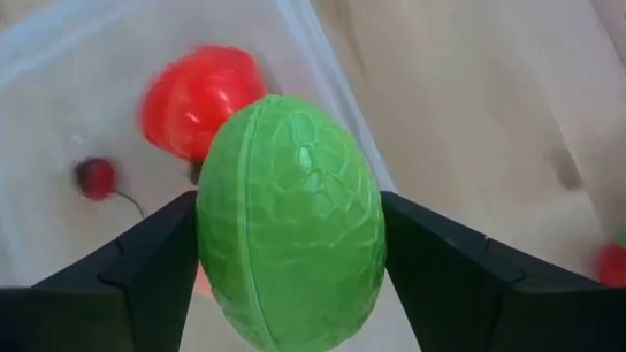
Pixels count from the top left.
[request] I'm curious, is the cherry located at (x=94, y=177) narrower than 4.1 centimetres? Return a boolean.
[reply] True
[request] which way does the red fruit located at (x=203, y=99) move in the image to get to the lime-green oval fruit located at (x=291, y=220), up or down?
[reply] Down
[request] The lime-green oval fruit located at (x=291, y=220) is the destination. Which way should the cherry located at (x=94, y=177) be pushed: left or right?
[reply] Right
